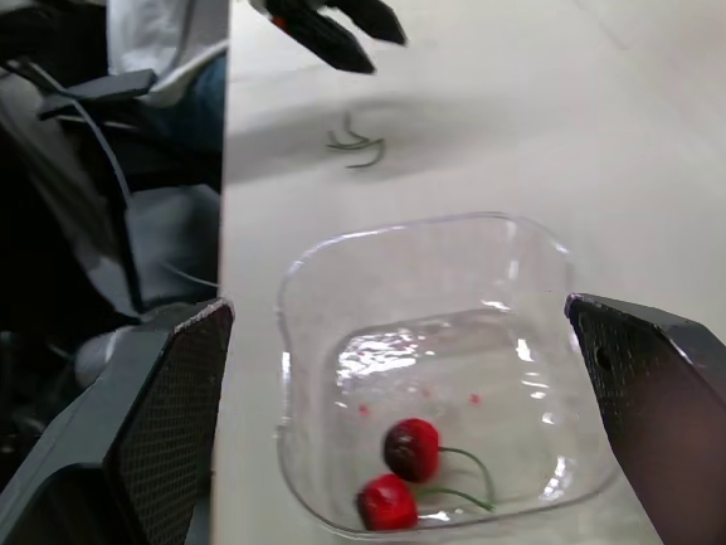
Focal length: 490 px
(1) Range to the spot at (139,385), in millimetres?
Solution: 63 millimetres
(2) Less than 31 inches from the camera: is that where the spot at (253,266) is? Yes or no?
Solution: yes
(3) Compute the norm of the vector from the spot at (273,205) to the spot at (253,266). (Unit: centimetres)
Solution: 6.2 centimetres
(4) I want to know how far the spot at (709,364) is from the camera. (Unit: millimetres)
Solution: 65 millimetres
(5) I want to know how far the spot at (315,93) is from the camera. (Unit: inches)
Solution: 19.3 inches
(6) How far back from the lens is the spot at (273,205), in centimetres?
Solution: 40.6 centimetres
